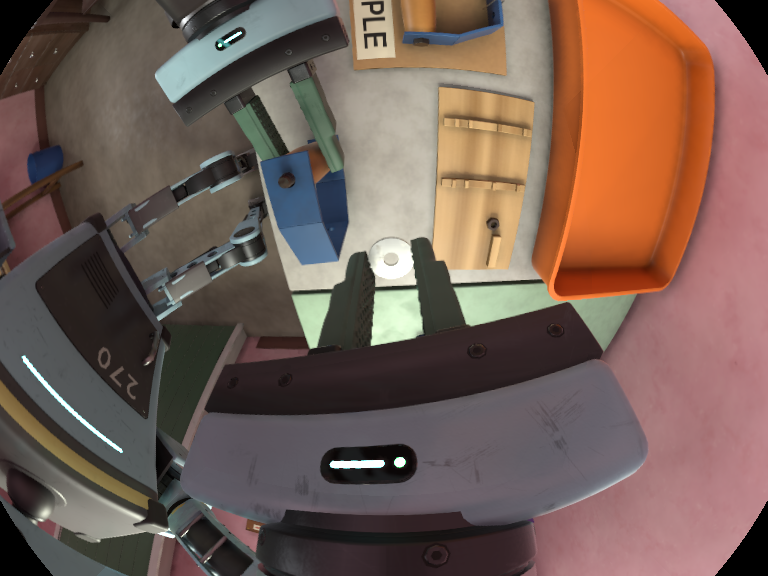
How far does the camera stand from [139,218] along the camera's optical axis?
16.32 inches

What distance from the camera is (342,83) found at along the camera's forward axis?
0.627ft

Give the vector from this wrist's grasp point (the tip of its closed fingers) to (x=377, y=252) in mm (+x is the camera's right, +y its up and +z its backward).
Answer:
(-8, 3, 7)

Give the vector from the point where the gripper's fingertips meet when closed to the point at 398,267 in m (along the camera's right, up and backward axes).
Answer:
(0.004, -0.005, 0.001)

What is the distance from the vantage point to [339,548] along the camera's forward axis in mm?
24

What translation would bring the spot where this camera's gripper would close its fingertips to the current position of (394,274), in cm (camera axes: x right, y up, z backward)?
(0.1, -0.9, -0.2)

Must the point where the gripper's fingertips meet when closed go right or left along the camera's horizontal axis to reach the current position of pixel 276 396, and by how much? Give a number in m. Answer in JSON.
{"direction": "left", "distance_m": 0.033}

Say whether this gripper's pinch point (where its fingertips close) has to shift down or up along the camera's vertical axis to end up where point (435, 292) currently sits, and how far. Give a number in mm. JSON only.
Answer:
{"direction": "down", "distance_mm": 18}

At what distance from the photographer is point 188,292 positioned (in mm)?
564

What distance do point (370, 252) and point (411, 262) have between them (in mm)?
24

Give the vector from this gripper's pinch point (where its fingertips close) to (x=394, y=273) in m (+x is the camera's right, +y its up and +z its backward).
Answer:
(0.001, -0.008, -0.001)

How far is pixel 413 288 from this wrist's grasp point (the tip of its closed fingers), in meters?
0.182

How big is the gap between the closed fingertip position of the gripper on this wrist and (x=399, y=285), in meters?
0.176

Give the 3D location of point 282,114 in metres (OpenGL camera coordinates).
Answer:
(-0.099, 0.169, -0.205)

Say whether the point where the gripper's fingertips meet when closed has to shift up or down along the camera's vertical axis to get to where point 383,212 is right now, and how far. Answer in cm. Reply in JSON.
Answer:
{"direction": "up", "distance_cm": 6.3}

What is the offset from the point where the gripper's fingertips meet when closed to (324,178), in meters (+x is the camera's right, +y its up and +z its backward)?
(-0.063, 0.091, -0.088)

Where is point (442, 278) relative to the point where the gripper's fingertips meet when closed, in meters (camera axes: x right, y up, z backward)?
(0.019, -0.013, 0.046)

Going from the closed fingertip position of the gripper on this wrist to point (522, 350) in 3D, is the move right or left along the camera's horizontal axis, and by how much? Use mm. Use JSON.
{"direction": "right", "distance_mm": 27}

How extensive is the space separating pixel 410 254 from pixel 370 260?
2.3cm

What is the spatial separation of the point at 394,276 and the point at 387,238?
0.97 inches
